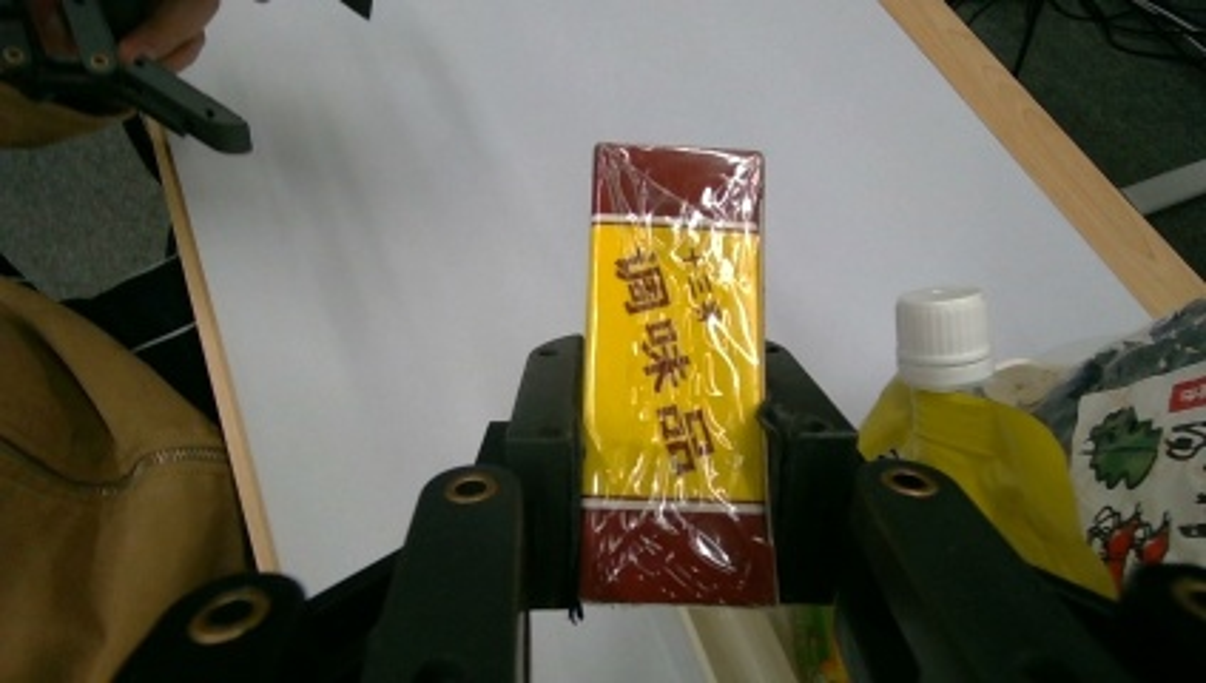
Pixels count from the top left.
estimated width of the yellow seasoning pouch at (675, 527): 1.0 inches
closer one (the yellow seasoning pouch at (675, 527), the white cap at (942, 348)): the yellow seasoning pouch
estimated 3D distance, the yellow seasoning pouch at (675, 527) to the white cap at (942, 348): 3.7 inches
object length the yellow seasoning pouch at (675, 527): 2.6 inches
